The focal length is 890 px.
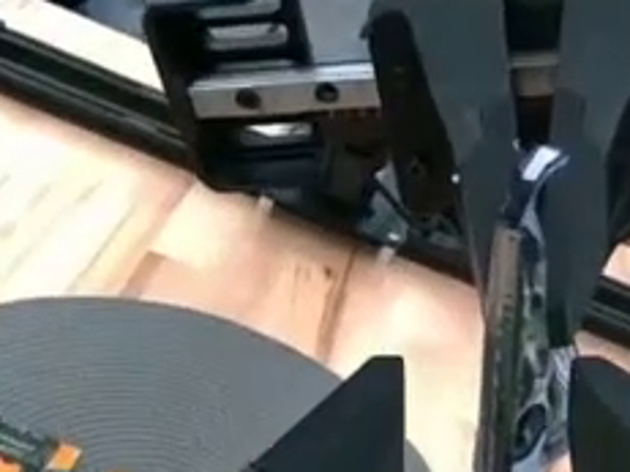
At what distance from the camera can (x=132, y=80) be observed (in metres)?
0.820

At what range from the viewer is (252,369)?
1.908 feet

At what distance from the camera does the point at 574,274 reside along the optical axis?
0.150 m

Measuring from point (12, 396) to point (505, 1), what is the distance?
396 mm

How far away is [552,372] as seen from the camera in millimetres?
143

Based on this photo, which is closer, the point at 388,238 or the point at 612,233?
the point at 612,233

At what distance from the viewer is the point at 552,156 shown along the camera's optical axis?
0.536 feet

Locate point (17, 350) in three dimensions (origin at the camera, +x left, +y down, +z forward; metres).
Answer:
(0.171, 0.067, 0.533)

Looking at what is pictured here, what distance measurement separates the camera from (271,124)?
23.4 cm

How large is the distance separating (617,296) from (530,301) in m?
0.686

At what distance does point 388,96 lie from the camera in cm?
20.0

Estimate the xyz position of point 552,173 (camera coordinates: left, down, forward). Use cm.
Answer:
(-4.4, -1.2, 16.1)

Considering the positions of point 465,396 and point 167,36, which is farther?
point 465,396

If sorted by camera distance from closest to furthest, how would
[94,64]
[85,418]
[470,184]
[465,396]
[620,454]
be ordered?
[620,454] < [470,184] < [85,418] < [465,396] < [94,64]

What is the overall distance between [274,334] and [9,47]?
0.359 m

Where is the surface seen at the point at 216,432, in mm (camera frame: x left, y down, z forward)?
(57, 116, 529)

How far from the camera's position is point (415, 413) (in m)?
0.600

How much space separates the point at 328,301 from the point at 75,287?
183 mm

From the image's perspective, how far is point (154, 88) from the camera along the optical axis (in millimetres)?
799

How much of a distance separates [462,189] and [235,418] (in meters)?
0.401

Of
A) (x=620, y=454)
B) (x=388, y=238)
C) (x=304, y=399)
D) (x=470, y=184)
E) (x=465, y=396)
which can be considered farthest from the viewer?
(x=388, y=238)

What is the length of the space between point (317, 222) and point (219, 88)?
519 millimetres

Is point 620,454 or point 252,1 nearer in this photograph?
point 620,454
